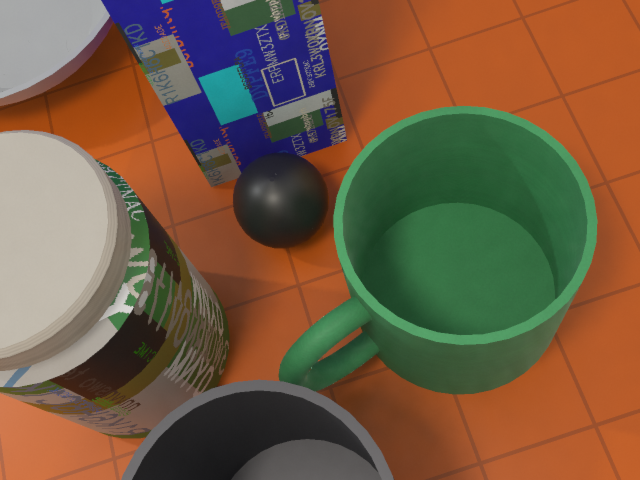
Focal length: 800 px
What's the z-distance of the ball located at (280,200) from the camera? Give it in cm. Just the number. Answer: 31.1
What's the depth of the mug located at (453,253) in this frame? Give it in cm. Just the number. Answer: 33.0
the depth at point (281,222)? Give it in cm. Just the number. Answer: 31.4
